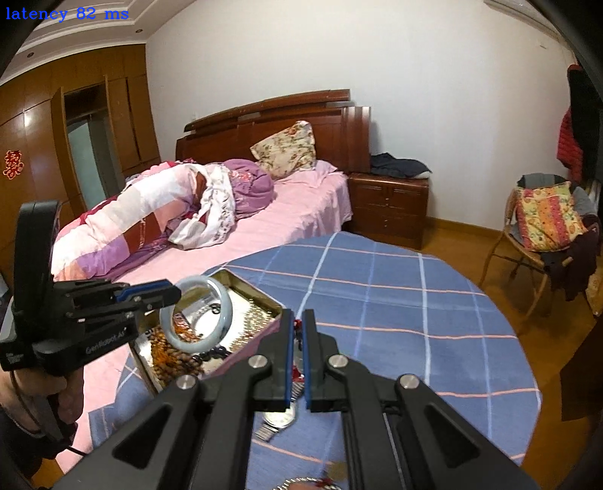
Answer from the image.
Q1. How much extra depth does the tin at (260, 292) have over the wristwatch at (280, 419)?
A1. Looks like 12.2 centimeters.

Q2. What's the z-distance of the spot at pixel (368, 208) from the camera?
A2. That's 147.7 centimeters.

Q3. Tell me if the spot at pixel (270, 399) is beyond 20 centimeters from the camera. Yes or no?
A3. no

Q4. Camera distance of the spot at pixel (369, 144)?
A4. About 139.0 centimeters.

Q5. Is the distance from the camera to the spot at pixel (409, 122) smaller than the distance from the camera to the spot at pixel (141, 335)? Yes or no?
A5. no

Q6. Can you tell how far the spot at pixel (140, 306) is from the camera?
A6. It's 14.3 centimeters away.

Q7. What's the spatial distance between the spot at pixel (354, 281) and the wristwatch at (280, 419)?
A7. It comes to 23.9 centimeters.

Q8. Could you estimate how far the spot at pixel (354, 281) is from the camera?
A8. That's 36.6 centimeters.

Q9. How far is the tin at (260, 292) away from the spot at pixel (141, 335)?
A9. Somewhere around 19.8 centimeters.

